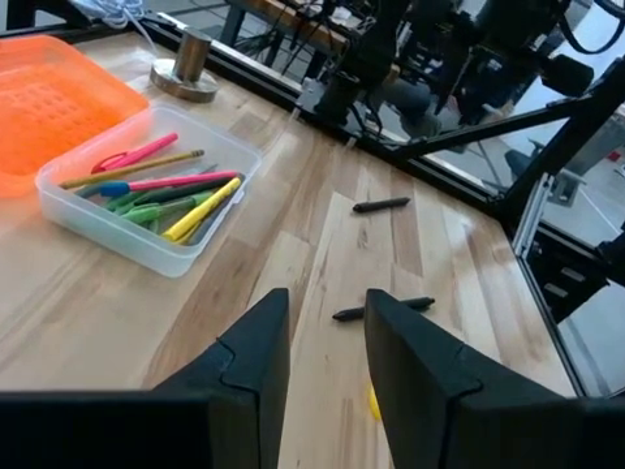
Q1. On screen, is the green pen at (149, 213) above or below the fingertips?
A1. The green pen at (149, 213) appears above the fingertips in the image.

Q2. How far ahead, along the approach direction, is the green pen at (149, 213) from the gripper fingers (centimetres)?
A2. Measured along the approach axis, the fingertips are short of the green pen at (149, 213) by 23.9 cm.

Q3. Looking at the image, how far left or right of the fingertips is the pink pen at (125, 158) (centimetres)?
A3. Relative to the jaws, the side-to-side position of the pink pen at (125, 158) is 17.2 cm left.

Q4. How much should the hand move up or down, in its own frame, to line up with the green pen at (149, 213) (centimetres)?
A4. The TCP, moving up or down in the tool frame to center on the green pen at (149, 213), needs to go 4.4 cm down.

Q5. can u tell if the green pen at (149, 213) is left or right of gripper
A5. The side of the gripper that the green pen at (149, 213) is on is the left.

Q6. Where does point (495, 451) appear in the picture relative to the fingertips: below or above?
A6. In the picture, point (495, 451) is below the fingertips.

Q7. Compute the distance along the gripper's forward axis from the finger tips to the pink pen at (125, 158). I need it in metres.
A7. Counting only the direction the gripper points, the pink pen at (125, 158) is ahead of the jaw tips by 0.306 m.

